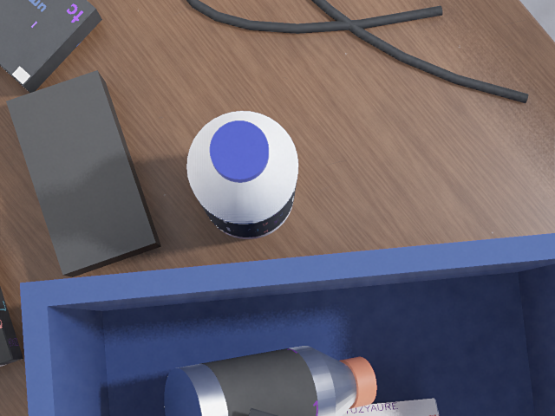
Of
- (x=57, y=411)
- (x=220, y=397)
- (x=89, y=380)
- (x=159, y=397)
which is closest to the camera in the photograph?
(x=57, y=411)

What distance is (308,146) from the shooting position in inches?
27.73

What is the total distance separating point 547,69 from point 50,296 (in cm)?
37.6

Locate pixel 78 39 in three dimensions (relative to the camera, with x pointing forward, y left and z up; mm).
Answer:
(703, 133, 113)

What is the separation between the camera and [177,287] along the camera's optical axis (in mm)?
524

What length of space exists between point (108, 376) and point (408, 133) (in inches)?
10.04

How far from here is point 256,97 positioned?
708mm

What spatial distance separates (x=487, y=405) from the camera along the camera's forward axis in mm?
683

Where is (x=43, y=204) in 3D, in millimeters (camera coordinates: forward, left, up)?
(667, 148, 2)

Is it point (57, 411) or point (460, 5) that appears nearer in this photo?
point (57, 411)

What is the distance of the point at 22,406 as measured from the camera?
26.96 inches

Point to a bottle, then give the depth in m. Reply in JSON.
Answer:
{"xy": [244, 173], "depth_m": 0.526}

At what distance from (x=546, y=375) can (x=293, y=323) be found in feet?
0.53

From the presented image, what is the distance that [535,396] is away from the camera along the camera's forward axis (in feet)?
2.22

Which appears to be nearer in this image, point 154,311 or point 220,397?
point 220,397

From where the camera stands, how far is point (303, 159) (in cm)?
70.3

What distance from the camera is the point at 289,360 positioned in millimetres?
608

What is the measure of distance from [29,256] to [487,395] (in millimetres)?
315
